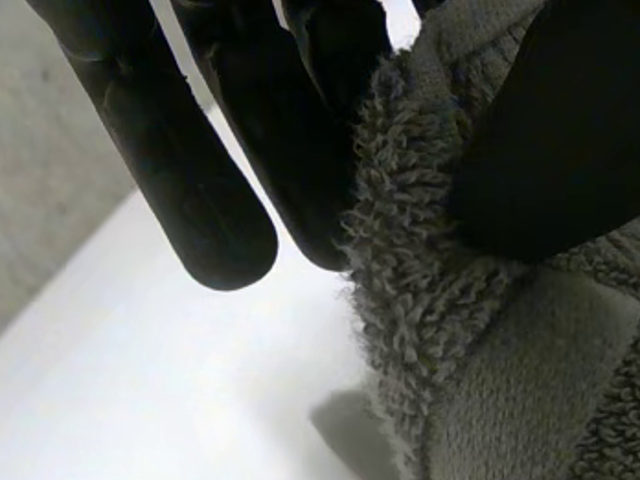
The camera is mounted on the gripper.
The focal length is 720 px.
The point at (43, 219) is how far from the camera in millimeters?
572 mm

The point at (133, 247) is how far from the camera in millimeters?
523 mm

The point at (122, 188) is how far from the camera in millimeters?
590 mm

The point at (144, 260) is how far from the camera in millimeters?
499 mm

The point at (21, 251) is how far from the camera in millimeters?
569 mm

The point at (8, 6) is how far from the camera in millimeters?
540 mm

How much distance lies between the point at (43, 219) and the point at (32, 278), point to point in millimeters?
45 mm

